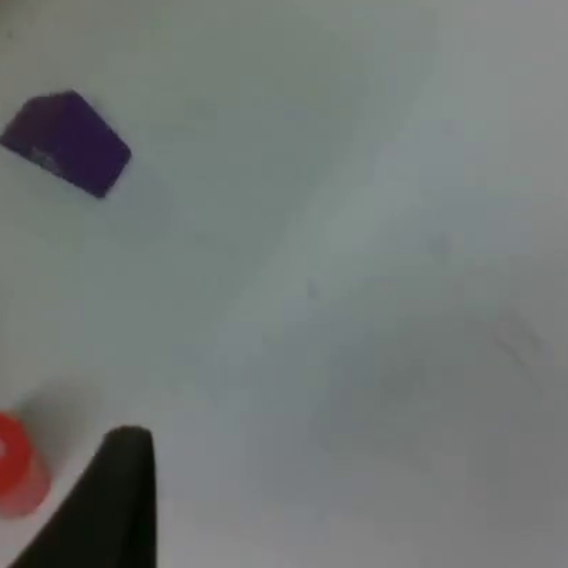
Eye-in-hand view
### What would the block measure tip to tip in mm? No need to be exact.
56

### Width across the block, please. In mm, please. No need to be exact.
35

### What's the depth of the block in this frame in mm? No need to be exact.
377

